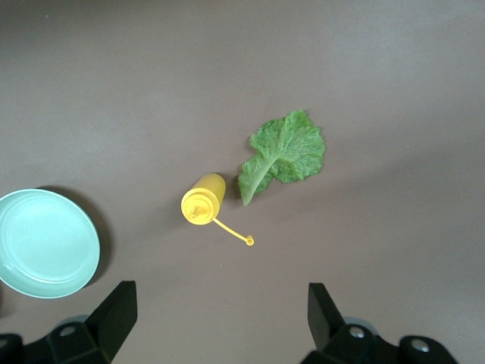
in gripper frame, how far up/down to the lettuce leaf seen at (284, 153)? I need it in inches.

up by 2.8 in

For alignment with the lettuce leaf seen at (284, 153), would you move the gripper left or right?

right

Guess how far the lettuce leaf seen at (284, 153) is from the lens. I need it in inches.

18.5 in

